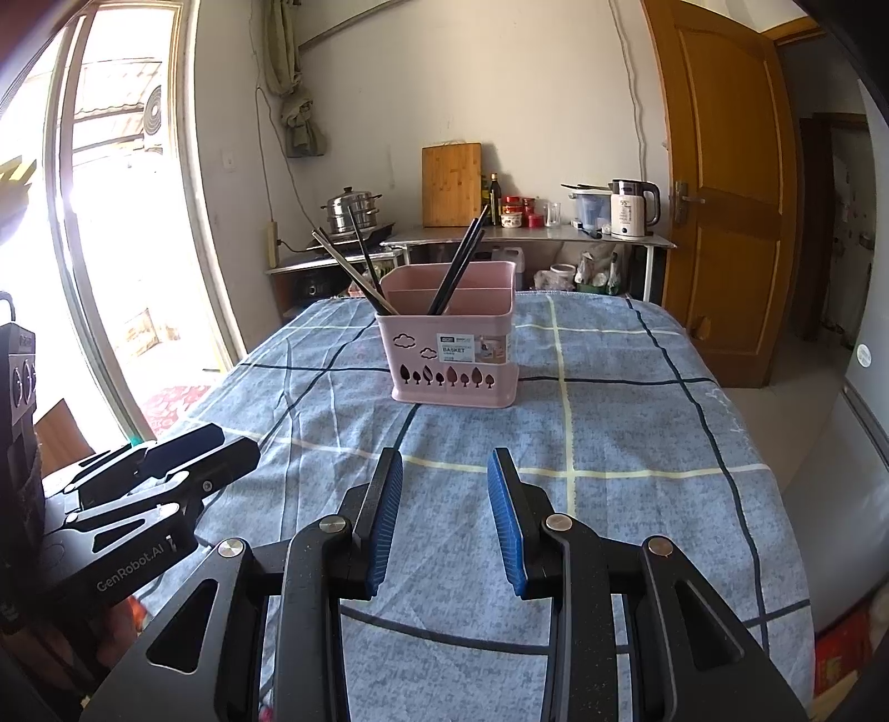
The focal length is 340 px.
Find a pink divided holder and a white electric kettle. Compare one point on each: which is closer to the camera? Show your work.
Pink divided holder: at (455, 357), depth ≈ 36.4 cm
White electric kettle: at (631, 221), depth ≈ 106.0 cm
Comparison: 36.4 < 106.0
Answer: pink divided holder
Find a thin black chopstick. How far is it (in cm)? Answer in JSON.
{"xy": [371, 269], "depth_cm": 36.9}
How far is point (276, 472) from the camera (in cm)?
31.6
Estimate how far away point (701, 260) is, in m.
1.11
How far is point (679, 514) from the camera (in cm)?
21.5
